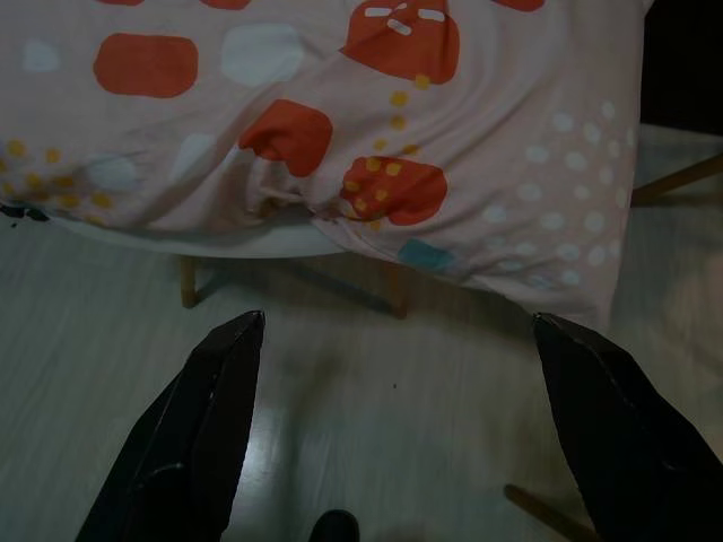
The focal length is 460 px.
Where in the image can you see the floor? <374, 396>
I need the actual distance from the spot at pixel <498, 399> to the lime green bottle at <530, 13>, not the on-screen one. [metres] I can't find the lime green bottle in this picture.
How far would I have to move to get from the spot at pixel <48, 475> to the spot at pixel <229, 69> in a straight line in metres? Looks like 0.728m.
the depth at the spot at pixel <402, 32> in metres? The spot at pixel <402, 32> sits about 0.299m away.
